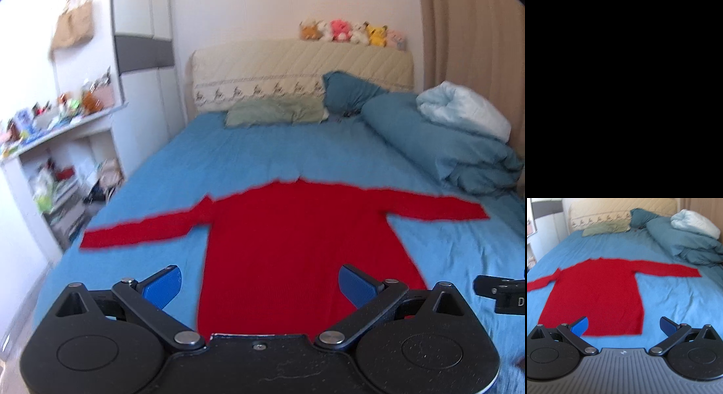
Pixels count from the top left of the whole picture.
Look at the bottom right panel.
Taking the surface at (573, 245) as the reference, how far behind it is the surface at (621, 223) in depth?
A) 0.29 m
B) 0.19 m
A)
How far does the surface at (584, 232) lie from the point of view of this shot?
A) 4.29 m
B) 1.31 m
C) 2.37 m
B)
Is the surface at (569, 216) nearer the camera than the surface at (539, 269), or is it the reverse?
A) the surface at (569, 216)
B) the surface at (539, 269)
B)
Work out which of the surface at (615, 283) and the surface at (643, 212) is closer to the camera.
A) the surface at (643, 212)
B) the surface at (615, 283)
B)
